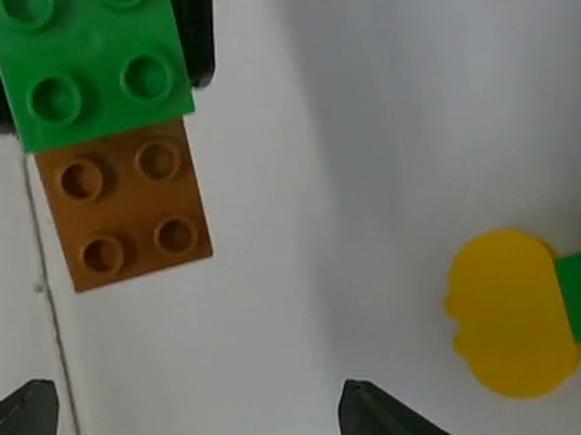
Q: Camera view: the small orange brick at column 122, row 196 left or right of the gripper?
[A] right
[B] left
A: [B]
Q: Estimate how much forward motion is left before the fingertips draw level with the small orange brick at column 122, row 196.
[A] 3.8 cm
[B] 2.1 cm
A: [B]
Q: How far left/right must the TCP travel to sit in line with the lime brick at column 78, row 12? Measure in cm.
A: 1.9 cm to the left
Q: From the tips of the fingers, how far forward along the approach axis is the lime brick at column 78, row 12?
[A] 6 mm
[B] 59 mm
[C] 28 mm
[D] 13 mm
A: [C]
